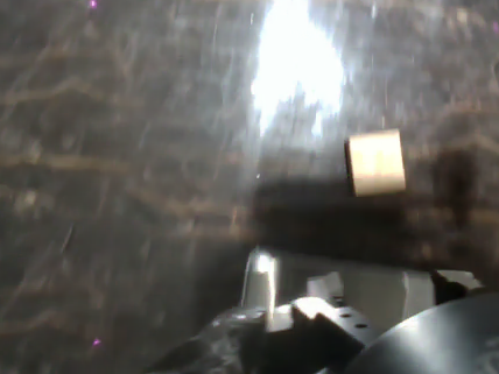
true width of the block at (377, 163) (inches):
1.3
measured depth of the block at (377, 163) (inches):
12.3
